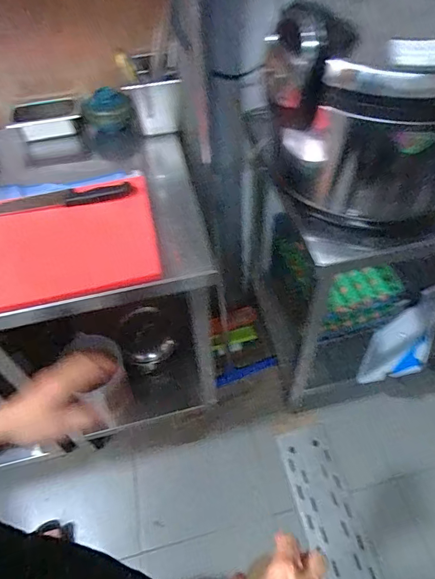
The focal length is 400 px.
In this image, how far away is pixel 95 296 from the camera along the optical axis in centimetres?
70.9

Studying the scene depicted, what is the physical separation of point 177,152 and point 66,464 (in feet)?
3.51

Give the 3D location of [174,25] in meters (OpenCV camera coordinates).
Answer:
(-0.093, -0.574, 0.834)

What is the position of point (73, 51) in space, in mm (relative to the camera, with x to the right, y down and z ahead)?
(-357, -589, 960)

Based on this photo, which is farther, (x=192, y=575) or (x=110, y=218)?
(x=192, y=575)

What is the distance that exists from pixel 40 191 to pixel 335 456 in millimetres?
1202

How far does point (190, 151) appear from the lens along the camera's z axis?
995 millimetres

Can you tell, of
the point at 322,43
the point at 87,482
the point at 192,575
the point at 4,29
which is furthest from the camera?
the point at 87,482

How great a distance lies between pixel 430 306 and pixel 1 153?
128.9 cm

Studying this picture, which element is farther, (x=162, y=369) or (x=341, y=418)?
(x=341, y=418)

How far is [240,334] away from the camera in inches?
59.60

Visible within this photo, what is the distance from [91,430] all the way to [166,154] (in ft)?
2.77

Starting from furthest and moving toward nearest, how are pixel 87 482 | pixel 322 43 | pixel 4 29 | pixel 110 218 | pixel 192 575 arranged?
pixel 87 482, pixel 192 575, pixel 4 29, pixel 110 218, pixel 322 43

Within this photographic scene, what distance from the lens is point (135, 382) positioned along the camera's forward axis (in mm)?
1276

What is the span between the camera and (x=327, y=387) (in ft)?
4.61

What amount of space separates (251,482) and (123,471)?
422 mm

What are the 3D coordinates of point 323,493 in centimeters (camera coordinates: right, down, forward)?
(33.6, 63.7, 131.6)

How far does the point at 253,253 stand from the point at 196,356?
1.299 feet

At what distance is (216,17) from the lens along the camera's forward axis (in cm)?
84.1

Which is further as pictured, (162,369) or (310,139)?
(162,369)

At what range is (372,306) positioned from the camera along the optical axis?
1299 mm

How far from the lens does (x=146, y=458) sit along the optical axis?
4.634 ft

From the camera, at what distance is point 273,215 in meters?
1.26
